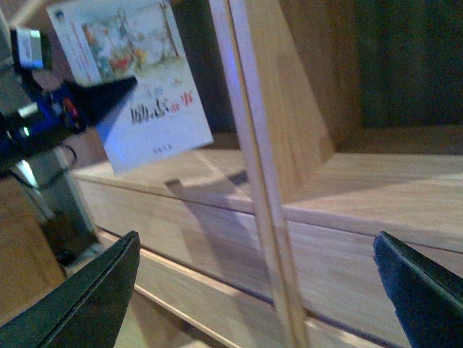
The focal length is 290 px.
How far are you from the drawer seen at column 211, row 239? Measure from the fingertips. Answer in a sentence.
Distance from the claw tips to the drawer seen at column 211, row 239 is estimated at 35.9 cm.
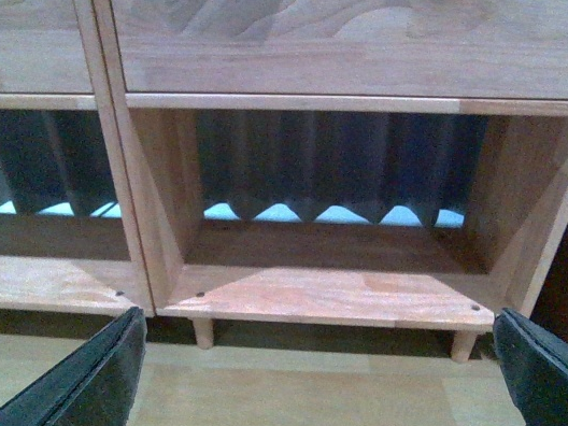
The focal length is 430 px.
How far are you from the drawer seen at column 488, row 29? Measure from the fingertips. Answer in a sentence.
Distance from the claw tips to the drawer seen at column 488, row 29 is estimated at 42.6 cm.
